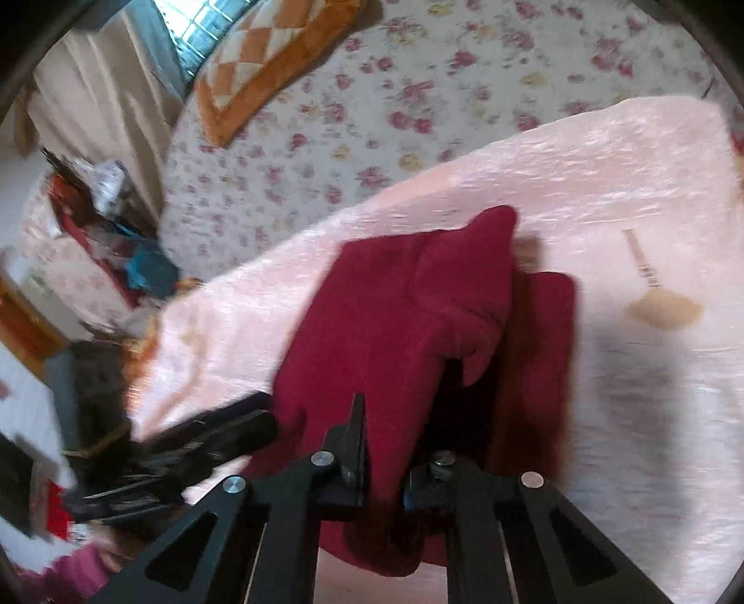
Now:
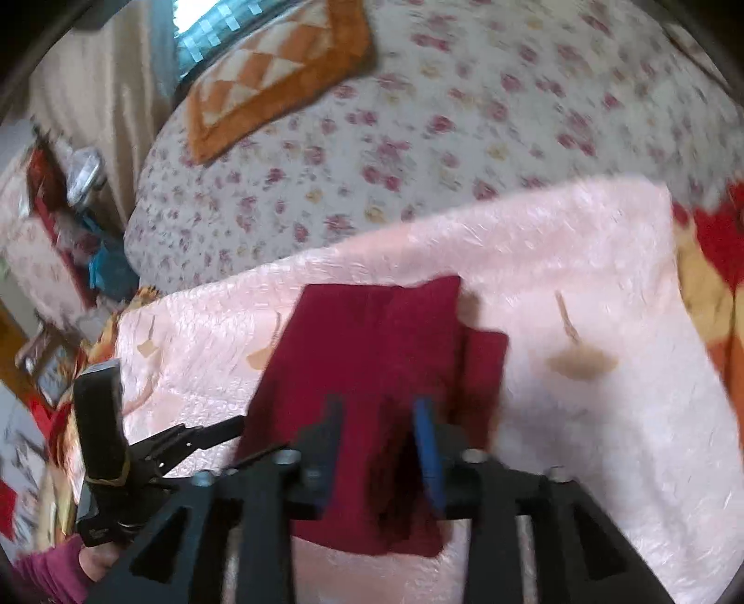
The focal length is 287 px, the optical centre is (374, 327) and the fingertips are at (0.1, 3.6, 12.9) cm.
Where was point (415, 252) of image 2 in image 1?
[459, 192]
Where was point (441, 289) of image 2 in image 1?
[490, 224]
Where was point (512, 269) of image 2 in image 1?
[572, 203]
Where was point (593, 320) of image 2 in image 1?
[669, 259]
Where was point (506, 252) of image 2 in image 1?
[562, 183]
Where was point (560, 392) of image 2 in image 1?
[644, 344]
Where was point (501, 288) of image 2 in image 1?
[562, 226]
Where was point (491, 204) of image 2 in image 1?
[537, 130]
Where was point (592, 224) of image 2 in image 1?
[652, 146]
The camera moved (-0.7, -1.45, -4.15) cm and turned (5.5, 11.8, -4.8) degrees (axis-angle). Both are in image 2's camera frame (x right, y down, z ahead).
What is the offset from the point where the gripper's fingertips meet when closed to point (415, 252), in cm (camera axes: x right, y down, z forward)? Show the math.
Same point in image 1: (459, 192)
Lens distortion: too large to triangulate
Depth ~ 30.2 cm
Right of the camera ~ 4.5 cm
Down from the camera ~ -8.2 cm
Offset = (right, down, depth) - fingertips = (4.5, -8.2, 30.2) - (0.1, 3.6, 12.9) = (4.4, -11.8, 17.3) cm
If I closed now, would that point be between the fingertips? no
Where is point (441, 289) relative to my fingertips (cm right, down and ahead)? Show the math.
Same point in image 1: (490, 224)
Lens distortion: too large to triangulate
Depth ~ 25.3 cm
Right of the camera ~ 6.0 cm
Down from the camera ~ -3.5 cm
Offset = (right, down, depth) - fingertips = (6.0, -3.5, 25.3) - (0.1, 3.6, 12.9) = (5.9, -7.1, 12.4) cm
If I closed now, would that point be between the fingertips? no
